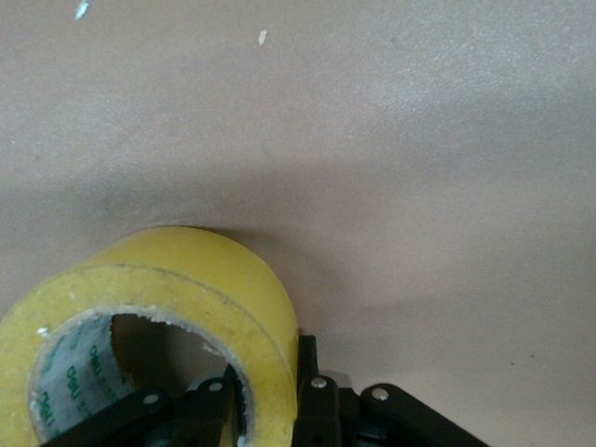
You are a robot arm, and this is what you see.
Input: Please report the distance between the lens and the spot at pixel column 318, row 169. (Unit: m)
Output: 0.138
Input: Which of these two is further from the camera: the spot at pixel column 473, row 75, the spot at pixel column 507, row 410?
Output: spot at pixel column 507, row 410
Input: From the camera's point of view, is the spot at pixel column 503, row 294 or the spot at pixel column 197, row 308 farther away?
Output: spot at pixel column 503, row 294
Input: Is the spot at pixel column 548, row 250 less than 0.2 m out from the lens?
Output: Yes
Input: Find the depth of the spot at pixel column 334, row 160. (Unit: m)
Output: 0.137
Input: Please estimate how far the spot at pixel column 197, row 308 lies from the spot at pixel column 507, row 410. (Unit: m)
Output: 0.143
